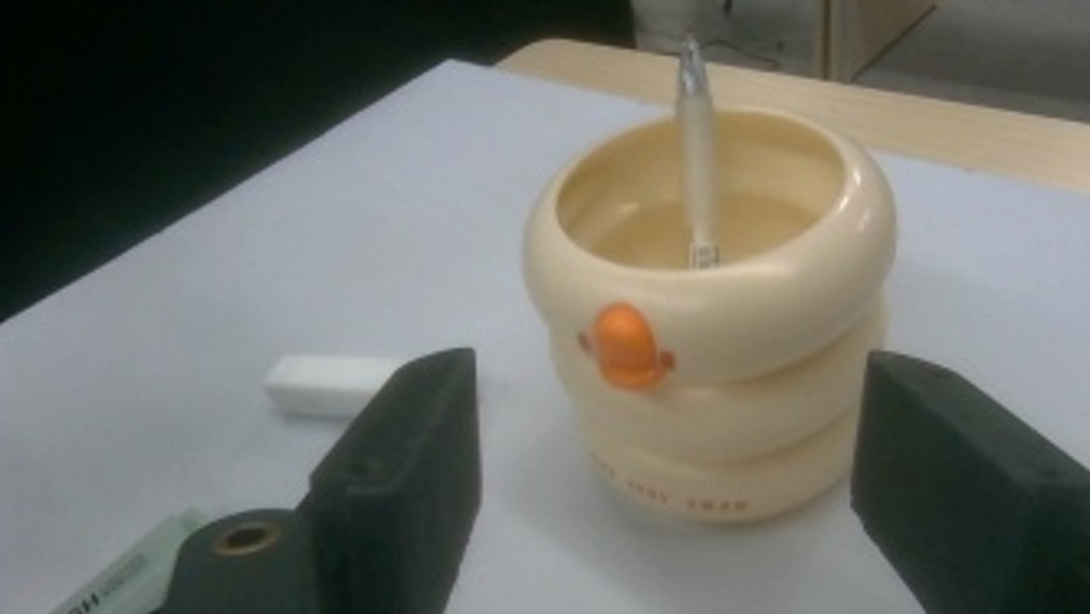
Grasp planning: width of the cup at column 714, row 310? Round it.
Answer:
10 centimeters.
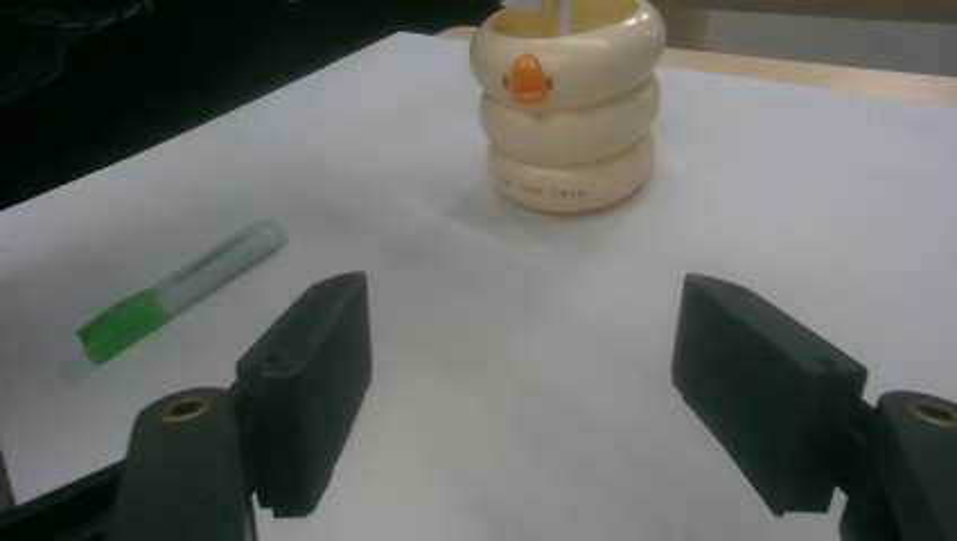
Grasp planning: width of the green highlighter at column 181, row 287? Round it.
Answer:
2 centimeters.
